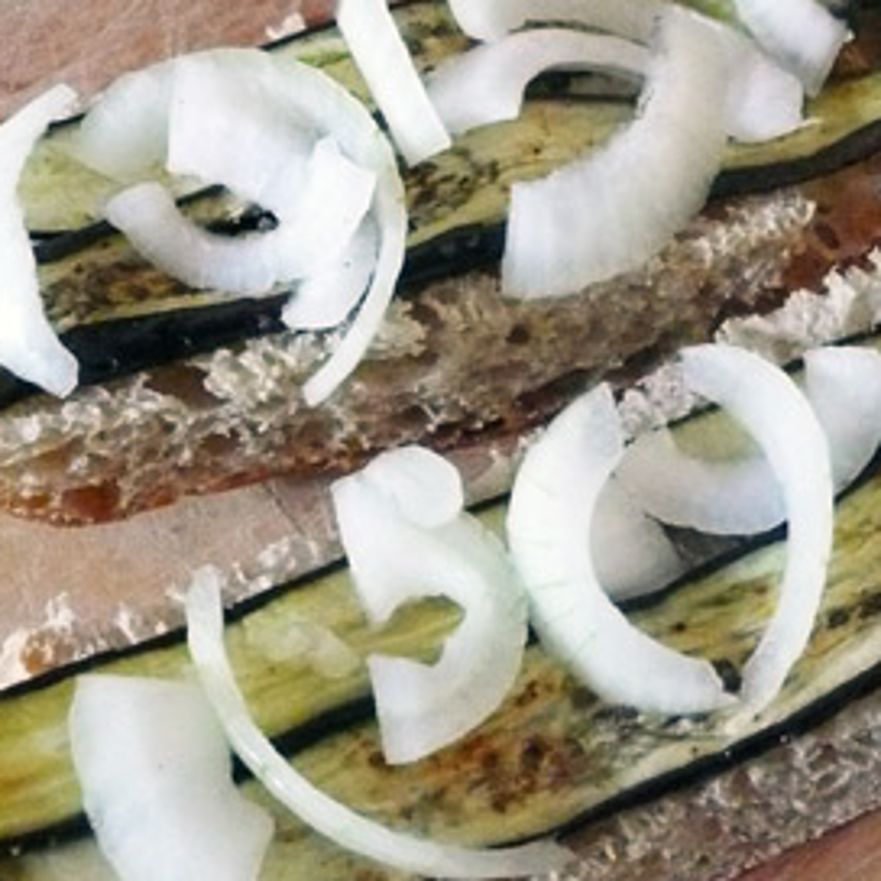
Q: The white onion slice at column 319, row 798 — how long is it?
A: 54 millimetres
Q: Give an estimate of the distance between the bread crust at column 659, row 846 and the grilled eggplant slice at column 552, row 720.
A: 26 millimetres
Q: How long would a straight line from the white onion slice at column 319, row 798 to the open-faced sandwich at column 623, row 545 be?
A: 58 millimetres
